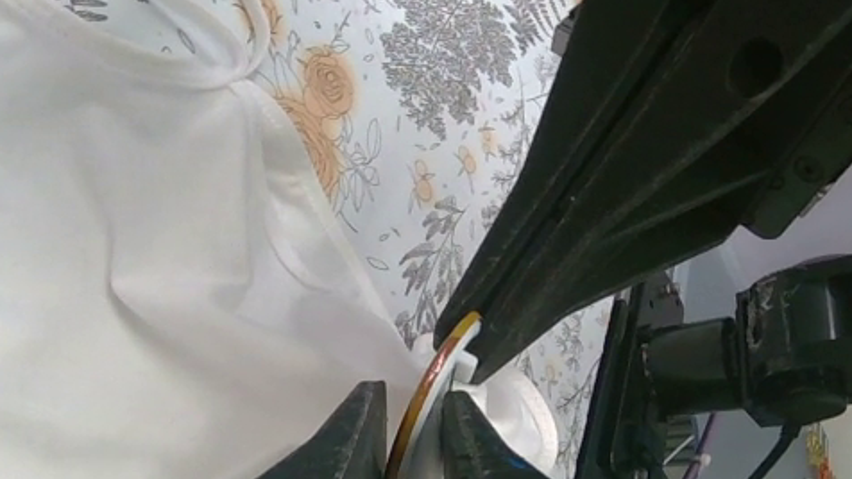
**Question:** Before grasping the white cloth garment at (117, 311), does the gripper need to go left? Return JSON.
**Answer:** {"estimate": true}

